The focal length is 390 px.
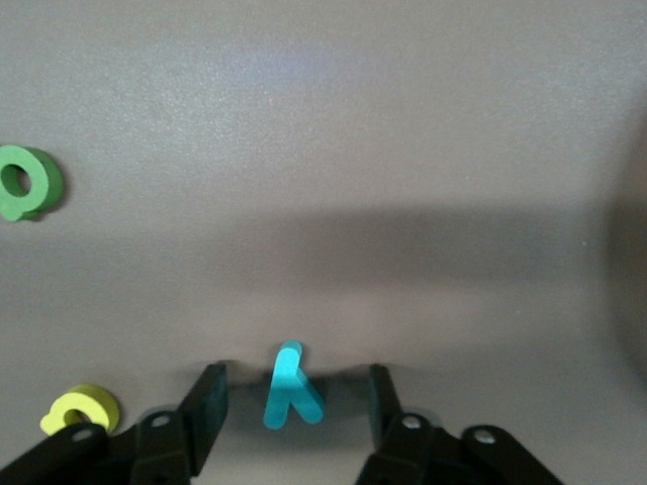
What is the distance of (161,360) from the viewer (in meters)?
0.156

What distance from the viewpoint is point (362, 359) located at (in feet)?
0.504

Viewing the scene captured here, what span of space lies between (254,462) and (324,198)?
0.114m

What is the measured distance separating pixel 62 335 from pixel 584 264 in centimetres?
20.5

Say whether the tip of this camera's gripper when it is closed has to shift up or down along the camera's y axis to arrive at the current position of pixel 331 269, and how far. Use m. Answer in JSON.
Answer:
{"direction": "up", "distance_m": 0.050}

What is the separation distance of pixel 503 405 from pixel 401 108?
0.122 m

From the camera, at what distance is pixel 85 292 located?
0.501 feet

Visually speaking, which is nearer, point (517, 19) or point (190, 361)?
point (517, 19)

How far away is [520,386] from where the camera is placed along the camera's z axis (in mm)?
154

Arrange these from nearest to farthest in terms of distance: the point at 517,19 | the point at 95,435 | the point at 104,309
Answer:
the point at 95,435 → the point at 517,19 → the point at 104,309

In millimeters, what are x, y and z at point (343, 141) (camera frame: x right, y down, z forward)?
(6, -37, 140)

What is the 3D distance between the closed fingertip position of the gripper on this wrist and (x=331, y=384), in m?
0.015

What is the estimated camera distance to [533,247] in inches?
5.68

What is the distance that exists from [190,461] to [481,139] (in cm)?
14.3

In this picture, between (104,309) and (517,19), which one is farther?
(104,309)

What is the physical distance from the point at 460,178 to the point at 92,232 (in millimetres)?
139

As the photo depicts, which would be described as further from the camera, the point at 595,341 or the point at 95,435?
the point at 595,341

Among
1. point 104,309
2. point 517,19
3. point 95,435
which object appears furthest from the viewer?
point 104,309

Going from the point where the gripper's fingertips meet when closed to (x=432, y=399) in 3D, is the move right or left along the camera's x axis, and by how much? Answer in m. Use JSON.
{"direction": "right", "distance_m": 0.053}

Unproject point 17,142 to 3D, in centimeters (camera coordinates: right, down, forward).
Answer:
(-11.4, -3.8, 14.4)

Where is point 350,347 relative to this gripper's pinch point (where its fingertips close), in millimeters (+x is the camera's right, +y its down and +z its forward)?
(20, -19, -11)

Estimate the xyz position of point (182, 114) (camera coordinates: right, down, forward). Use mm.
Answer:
(-52, -47, 140)

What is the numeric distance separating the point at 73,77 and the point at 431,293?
153mm

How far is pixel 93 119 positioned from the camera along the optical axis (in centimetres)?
14.1

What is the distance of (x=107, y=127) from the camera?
142 millimetres

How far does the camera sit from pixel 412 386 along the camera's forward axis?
15.5 centimetres

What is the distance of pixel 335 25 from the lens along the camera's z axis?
5.26 inches
